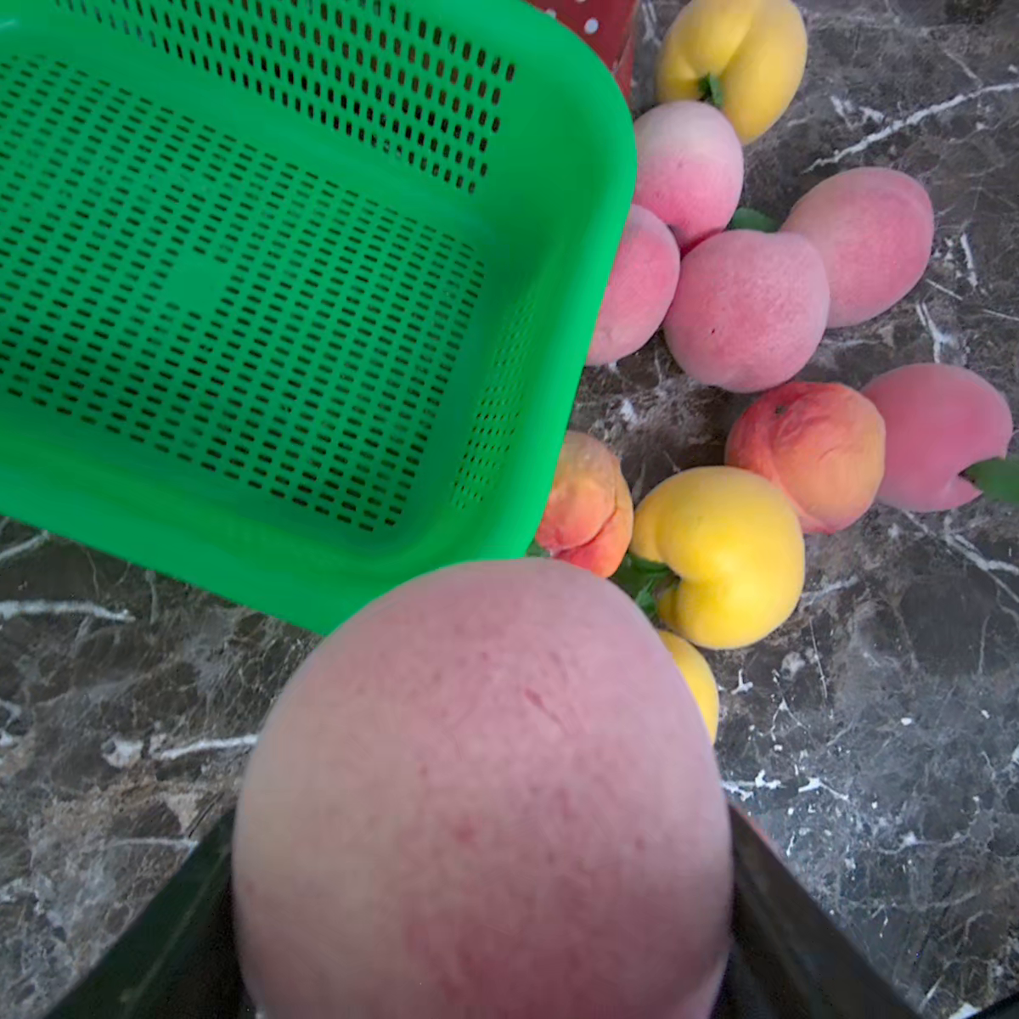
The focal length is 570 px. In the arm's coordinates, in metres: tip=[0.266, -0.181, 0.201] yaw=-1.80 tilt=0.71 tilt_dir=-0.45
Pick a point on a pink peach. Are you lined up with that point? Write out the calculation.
Pink peach: pixel (480, 774)
Going straight down, the gripper lands at: (476, 831)
Offset right in the picture ≈ -0.006 m
Offset up in the picture ≈ 0.015 m
Picture right, in the arm's axes = (cos(yaw), sin(yaw)) = (cos(-1.80), sin(-1.80)) = (-0.227, -0.974)
Picture up, in the arm's axes = (-sin(yaw), cos(yaw)) = (0.974, -0.227)
Move = offset right × picture right + offset up × picture up = -0.006 × (-0.227, -0.974) + 0.015 × (0.974, -0.227) = (0.016, 0.002) m
New position = tip + move = (0.266, -0.181) + (0.016, 0.002) = (0.282, -0.179) m
Length of the move = √(0.016² + 0.002²) = 0.016 m
Lined up (within 0.02 m)? 0.016 < 0.02, so yes
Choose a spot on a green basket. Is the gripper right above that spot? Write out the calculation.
Green basket: pixel (586, 265)
Going straight down, the gripper lands at: (476, 831)
Offset right in the picture ≈ 0.065 m
Offset up in the picture ≈ 0.171 m
Picture right, in the arm's axes = (cos(yaw), sin(yaw)) = (cos(-1.80), sin(-1.80)) = (-0.227, -0.974)
Picture up, in the arm's axes = (-sin(yaw), cos(yaw)) = (0.974, -0.227)
Move = offset right × picture right + offset up × picture up = 0.065 × (-0.227, -0.974) + 0.171 × (0.974, -0.227) = (0.152, -0.102) m
New position = tip + move = (0.266, -0.181) + (0.152, -0.102) = (0.418, -0.283) m
Length of the move = √(0.152² + (-0.102)²) = 0.183 m
Lined up (within 0.02 m)? 0.183 ≥ 0.02, so no
